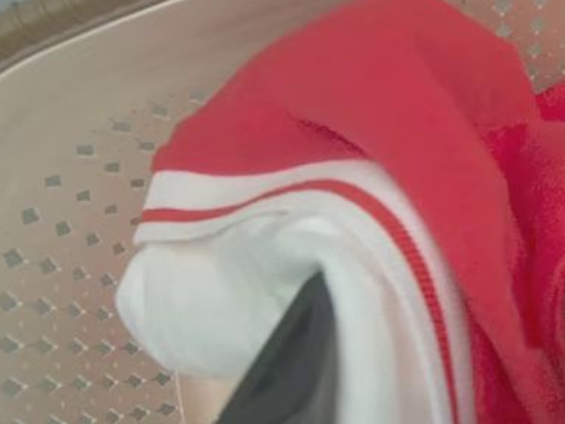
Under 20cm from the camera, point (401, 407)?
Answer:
yes
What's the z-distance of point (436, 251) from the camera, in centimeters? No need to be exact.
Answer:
10
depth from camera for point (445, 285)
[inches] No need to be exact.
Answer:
4
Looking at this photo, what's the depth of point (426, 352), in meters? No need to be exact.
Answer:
0.10
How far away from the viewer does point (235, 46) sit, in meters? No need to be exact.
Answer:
0.20
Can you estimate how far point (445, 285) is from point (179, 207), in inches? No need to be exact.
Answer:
2
